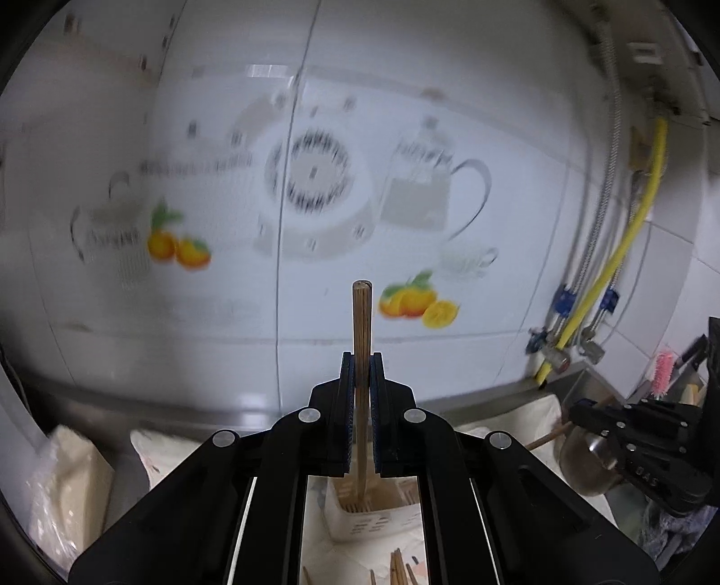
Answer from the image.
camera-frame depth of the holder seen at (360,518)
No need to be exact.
19 centimeters.

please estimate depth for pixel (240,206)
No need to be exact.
20 centimeters.

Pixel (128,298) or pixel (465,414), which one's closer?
Pixel (128,298).

